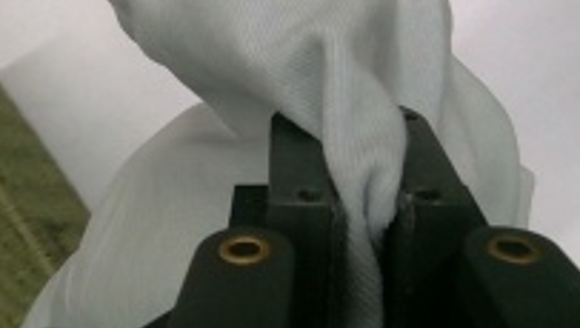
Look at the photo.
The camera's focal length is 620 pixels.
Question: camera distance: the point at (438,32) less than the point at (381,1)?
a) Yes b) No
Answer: b)

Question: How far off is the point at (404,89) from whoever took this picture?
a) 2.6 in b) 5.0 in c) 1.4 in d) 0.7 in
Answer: b)

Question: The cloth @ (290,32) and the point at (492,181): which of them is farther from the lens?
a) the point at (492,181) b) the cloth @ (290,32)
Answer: a)

